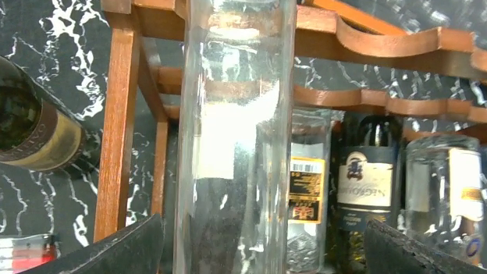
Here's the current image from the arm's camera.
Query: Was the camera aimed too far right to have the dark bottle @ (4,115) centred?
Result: yes
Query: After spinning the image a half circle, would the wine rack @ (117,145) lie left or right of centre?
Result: right
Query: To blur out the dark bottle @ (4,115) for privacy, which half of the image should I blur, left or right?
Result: left
